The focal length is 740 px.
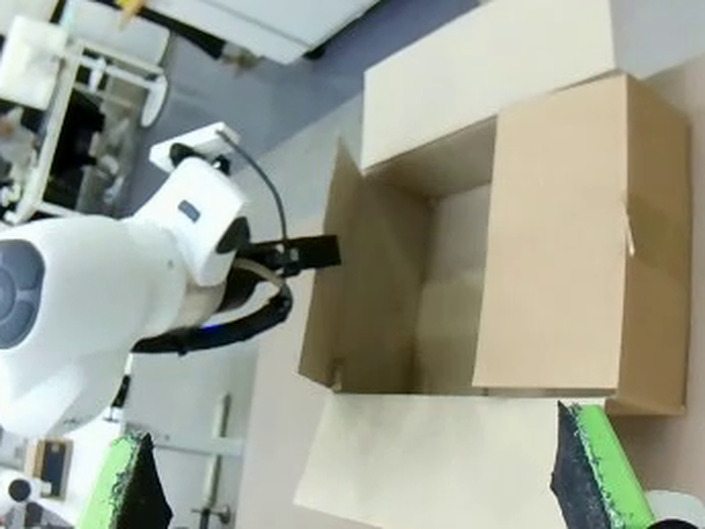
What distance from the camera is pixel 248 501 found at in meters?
1.048

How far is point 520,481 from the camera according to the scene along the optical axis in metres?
0.526

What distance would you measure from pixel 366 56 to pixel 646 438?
243.7 cm

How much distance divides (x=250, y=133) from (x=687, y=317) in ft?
10.177

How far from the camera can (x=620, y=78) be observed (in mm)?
537

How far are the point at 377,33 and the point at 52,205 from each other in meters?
2.877

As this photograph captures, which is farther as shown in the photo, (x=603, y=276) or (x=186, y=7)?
(x=186, y=7)

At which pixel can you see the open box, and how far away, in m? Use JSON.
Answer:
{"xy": [579, 252], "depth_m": 0.534}

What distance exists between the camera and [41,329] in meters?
0.419

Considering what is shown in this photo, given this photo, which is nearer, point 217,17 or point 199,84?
point 217,17

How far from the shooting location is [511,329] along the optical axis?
1.881 feet

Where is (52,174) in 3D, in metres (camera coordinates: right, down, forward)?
(-2.051, -0.619, 4.790)

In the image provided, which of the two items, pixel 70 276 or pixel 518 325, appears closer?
pixel 70 276

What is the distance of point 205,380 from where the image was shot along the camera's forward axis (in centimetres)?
310.4

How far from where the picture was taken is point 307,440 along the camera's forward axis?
96.2 cm

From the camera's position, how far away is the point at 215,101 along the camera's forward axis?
3.997m

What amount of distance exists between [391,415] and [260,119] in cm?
291.1

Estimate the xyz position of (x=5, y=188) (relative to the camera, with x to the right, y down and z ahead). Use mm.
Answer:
(-2611, -573, 5174)
